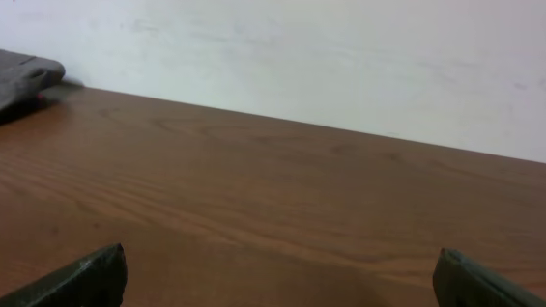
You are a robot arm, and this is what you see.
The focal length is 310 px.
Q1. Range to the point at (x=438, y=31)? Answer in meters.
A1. 0.499 meters

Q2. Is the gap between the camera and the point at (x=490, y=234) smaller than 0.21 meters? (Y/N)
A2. N

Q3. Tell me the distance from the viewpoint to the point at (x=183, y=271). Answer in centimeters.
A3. 29.7 centimeters

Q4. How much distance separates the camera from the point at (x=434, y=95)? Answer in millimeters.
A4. 544 millimeters

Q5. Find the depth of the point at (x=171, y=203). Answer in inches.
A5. 15.0 inches

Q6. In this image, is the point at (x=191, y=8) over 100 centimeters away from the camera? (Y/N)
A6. N

